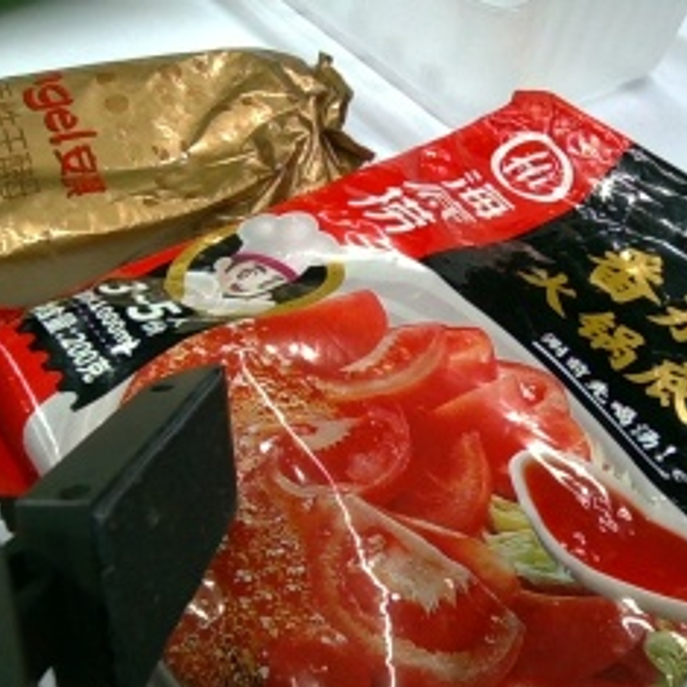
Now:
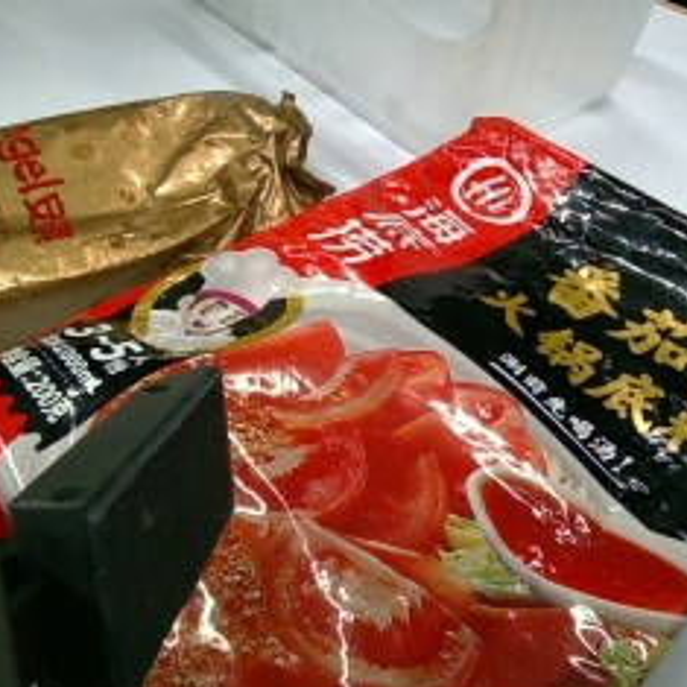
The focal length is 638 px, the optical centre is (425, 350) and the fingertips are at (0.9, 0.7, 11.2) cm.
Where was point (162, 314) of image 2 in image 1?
[198, 275]
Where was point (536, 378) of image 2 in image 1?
[578, 361]
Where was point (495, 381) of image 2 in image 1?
[538, 361]
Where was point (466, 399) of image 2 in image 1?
[509, 378]
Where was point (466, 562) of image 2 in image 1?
[511, 546]
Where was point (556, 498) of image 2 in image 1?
[599, 485]
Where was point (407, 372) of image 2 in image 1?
[451, 348]
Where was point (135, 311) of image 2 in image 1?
[171, 271]
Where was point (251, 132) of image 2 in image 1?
[289, 92]
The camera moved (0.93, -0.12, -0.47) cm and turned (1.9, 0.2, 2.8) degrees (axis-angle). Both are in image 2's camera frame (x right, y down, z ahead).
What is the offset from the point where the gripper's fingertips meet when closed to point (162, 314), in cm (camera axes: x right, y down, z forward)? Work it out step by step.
Match in image 1: (198, 275)
Lens distortion: small
Without the rotation = (198, 275) rotated by (-1.9, -0.2, -2.8) degrees = (193, 307)
Shift in x = 193 − 162 = 31 px
Pixels from centre = 193 − 425 = -232 px
Depth = (focal length × move right − pixels from centre × move ahead) / shift = (638 × 0.93 − (-232) × (-0.47)) / 31 = (593.34 − 109.04) / 31 = 484.3 / 31 = 15.6 cm
Right of the camera = (x − centre x) × depth / focal length = (162 − 425) × 15.6 / 638 = -6.4 cm
Down from the camera = (y − centre y) × depth / focal length = (314 − 350) × 15.6 / 638 = -0.9 cm
Offset = (right, down, depth) − fingertips = (-6.4, -0.9, 15.6) − (0.9, 0.7, 11.2) = (-7.3, -1.6, 4.4) cm
Between the fingers? no
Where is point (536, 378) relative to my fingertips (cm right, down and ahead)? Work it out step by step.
Match in image 1: (578, 361)
Lens distortion: small
Without the rotation = (578, 361) rotated by (-1.9, -0.2, -2.8) degrees = (577, 375)
Shift in x = 577 − 536 = 41 px
Pixels from centre = 577 − 425 = 152 px
Depth = (focal length × move right − pixels from centre × move ahead) / shift = (638 × 0.93 − 152 × (-0.47)) / 41 = (593.34 − (-71.44)) / 41 = 664.78 / 41 = 16.2 cm
Right of the camera = (x − centre x) × depth / focal length = (536 − 425) × 16.2 / 638 = 2.8 cm
Down from the camera = (y − centre y) × depth / focal length = (378 − 350) × 16.2 / 638 = 0.7 cm
Offset = (right, down, depth) − fingertips = (2.8, 0.7, 16.2) − (0.9, 0.7, 11.2) = (1.9, 0.0, 5.0) cm
Between the fingers? no
